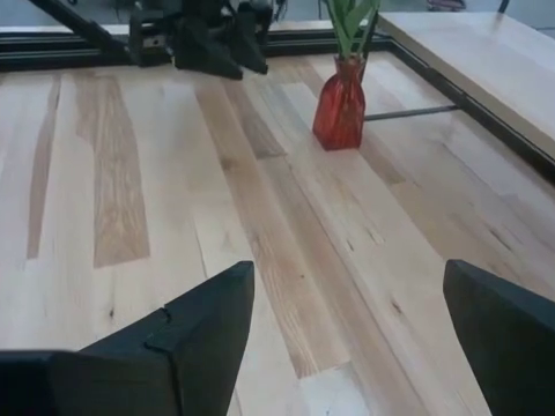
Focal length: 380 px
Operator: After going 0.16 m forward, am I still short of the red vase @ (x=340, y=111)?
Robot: Yep.
